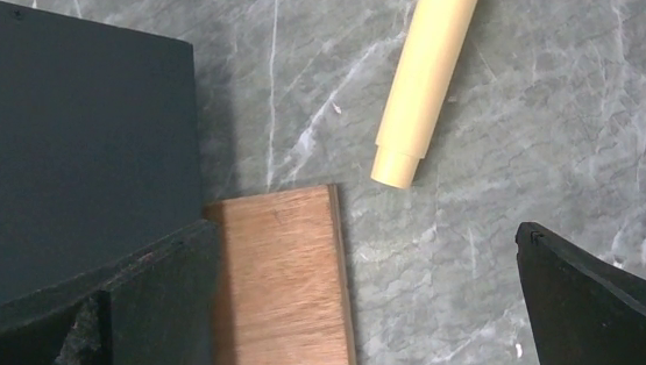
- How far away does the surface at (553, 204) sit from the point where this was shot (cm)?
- 27.6 cm
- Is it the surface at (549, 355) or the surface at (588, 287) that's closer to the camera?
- The surface at (588, 287)
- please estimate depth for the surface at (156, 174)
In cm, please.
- 32.5 cm
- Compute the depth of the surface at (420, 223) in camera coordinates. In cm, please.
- 30.9 cm
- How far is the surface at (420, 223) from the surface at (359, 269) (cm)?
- 5.0 cm
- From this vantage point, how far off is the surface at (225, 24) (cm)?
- 38.0 cm
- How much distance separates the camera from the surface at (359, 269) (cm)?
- 32.4 cm
